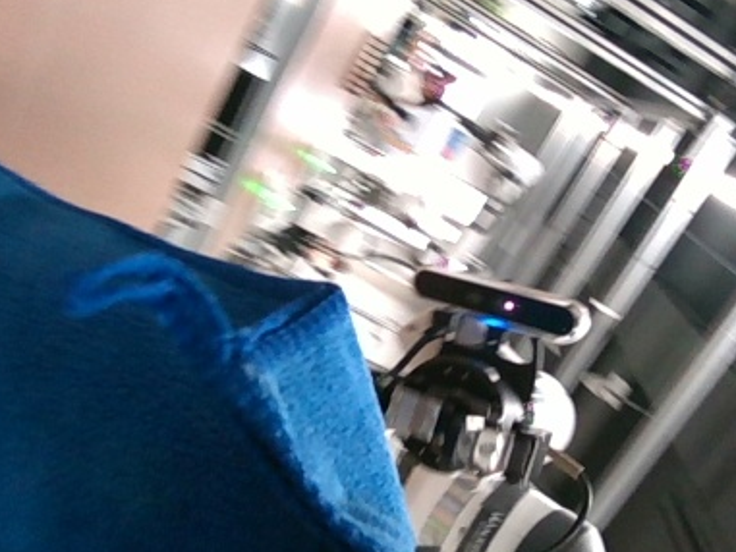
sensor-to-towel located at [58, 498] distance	0.15 meters
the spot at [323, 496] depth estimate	0.12 meters
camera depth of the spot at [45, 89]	0.85 meters
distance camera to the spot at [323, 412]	0.13 meters
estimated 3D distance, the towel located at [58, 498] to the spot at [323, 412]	0.06 meters
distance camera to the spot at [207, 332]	0.12 meters
